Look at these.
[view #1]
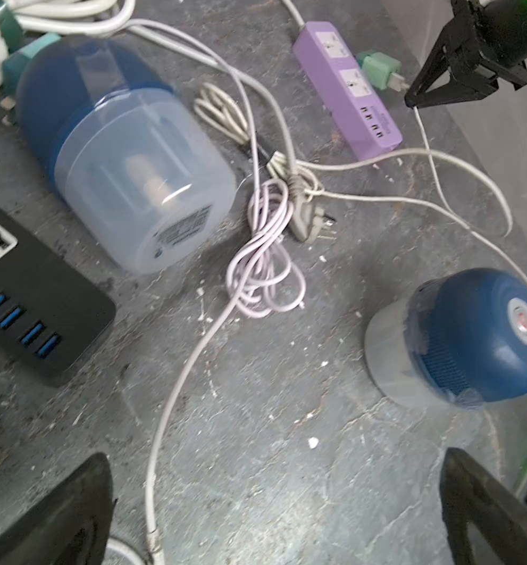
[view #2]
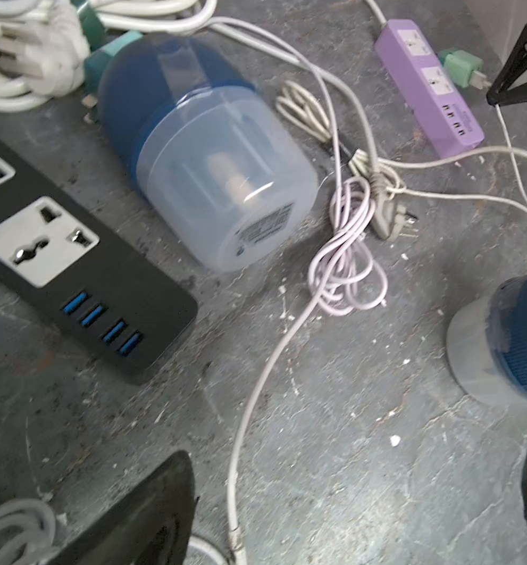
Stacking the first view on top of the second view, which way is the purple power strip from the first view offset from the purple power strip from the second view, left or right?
left
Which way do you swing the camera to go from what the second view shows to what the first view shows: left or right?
right
